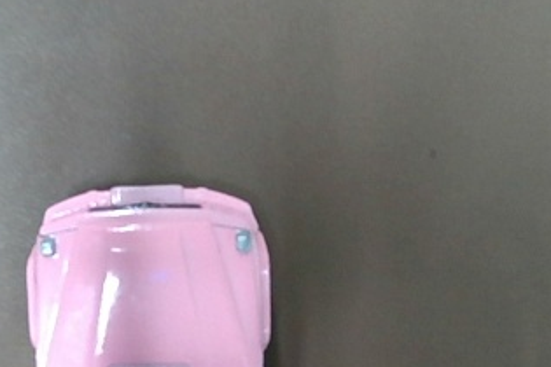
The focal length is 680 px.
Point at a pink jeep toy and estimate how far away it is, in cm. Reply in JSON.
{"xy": [149, 292], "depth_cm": 13.7}
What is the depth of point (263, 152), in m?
0.162
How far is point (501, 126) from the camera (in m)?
0.165
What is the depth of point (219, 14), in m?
0.157
